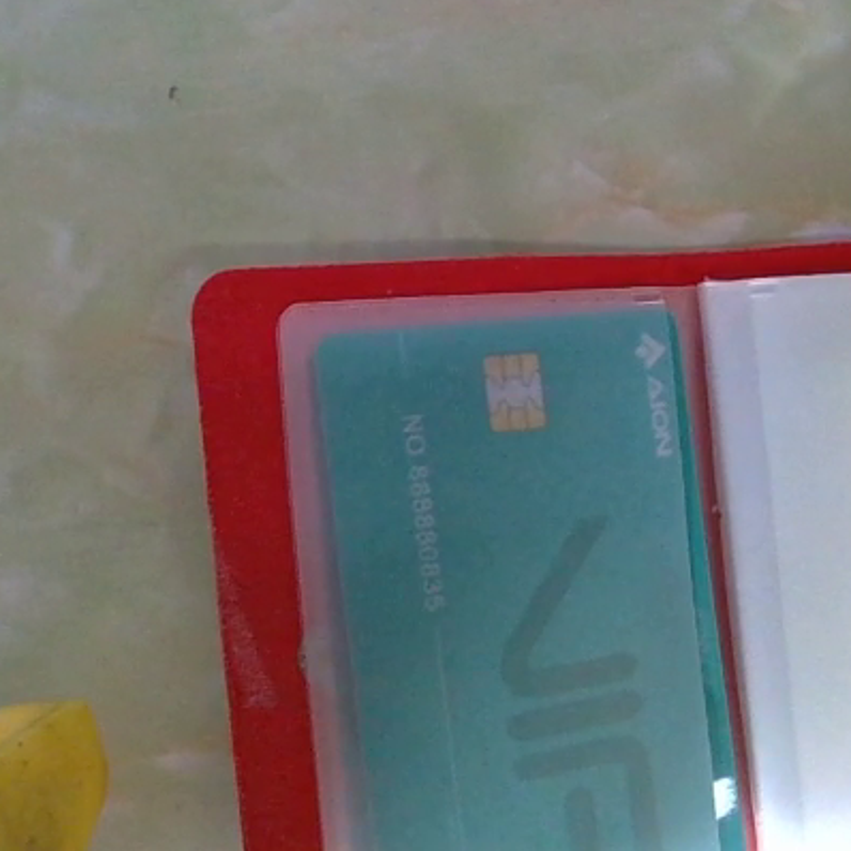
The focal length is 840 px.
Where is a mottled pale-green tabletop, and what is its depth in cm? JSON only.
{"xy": [253, 90], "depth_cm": 13.0}
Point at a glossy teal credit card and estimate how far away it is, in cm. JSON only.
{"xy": [507, 623], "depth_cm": 12.0}
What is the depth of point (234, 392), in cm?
12.4
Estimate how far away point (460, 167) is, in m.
0.134
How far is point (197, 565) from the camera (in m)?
0.124
